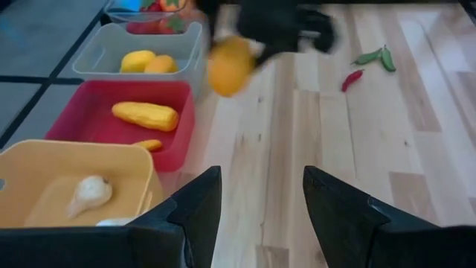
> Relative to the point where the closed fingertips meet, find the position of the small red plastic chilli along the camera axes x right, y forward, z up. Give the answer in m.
(0.191, 0.313, 0.124)
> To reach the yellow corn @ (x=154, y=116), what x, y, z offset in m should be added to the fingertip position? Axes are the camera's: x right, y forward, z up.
(-0.142, 0.259, 0.050)
